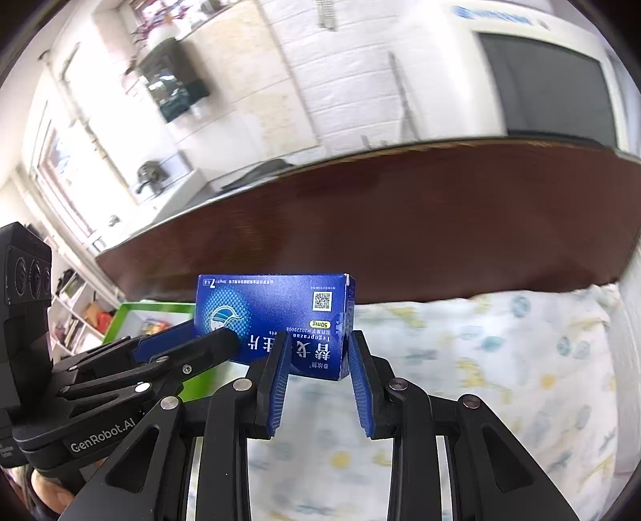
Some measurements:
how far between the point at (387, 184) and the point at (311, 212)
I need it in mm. Somewhere around 55 mm.
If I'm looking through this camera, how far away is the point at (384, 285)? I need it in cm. Somewhere near 20.1 cm.
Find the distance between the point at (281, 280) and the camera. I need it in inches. Roughly 5.0 in.
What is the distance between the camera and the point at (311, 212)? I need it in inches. The camera is 6.4 in from the point at (311, 212).
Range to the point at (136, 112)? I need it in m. About 0.548 m from the camera.
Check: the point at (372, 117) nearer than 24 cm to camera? No
